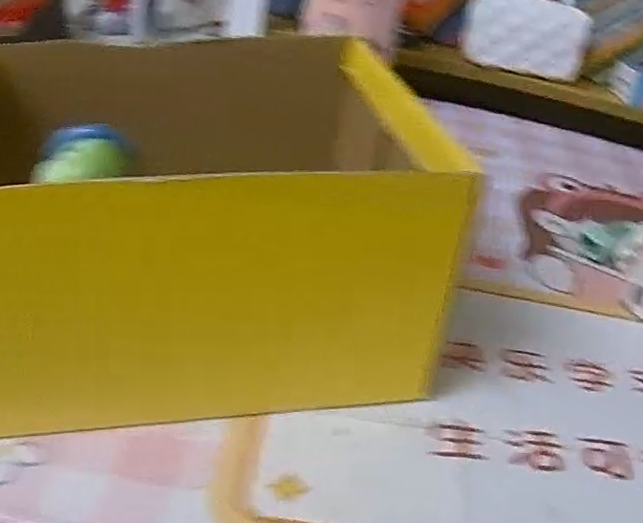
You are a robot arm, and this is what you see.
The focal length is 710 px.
Input: What's the distance from my viewpoint to the table @ (543, 509) in centimeters?
Output: 29.0 cm
Input: I want to know how far the green-blue toy @ (84, 153) is from the camera. Answer in centimeters.
Output: 29.2 cm
Input: Tell me which of the point at (139, 421) and the point at (155, 151) sits nearer to the lens.
Output: the point at (139, 421)
Input: What is the depth value of the point at (449, 331) in centimeters?
Output: 39.8 cm
Input: Give me the range from the camera to the point at (197, 348). Answer in centimeters.
Output: 29.7 cm
Input: From this vantage point, how far off is the point at (165, 270) in centimeters?
Output: 27.2 cm
